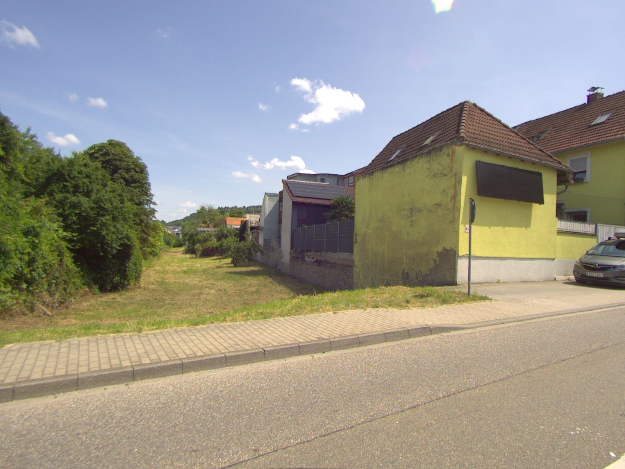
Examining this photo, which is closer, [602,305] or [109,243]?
[602,305]

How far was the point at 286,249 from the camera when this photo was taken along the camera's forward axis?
36.7m

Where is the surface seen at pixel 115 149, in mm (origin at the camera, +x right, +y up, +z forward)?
(-17719, 7378, 34369)

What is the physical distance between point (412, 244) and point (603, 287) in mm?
6051

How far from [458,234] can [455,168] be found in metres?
2.08

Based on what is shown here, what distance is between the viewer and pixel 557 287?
11856 millimetres

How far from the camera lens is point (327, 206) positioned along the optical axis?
34.1 meters

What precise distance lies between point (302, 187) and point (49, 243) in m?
26.0

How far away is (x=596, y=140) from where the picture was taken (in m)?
18.9

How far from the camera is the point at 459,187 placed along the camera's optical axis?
12.6m

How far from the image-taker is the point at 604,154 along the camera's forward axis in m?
18.7

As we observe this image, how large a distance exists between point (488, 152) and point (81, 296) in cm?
1970

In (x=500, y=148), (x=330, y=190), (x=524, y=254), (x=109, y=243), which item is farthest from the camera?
(x=330, y=190)

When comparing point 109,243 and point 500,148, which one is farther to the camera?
point 109,243

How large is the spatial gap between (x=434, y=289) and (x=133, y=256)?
68.4 ft

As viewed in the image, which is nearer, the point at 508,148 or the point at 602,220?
the point at 508,148

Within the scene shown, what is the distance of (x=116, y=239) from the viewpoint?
72.7 ft

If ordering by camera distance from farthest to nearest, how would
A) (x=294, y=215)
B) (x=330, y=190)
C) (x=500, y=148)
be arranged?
(x=330, y=190) → (x=294, y=215) → (x=500, y=148)

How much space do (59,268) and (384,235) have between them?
1343 centimetres

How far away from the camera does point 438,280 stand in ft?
43.4

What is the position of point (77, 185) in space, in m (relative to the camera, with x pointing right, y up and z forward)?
(-12.37, 2.48, 20.00)

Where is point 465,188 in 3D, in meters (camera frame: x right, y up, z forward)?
(5.00, 1.45, 12.70)

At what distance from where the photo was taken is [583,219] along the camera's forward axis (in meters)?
19.4
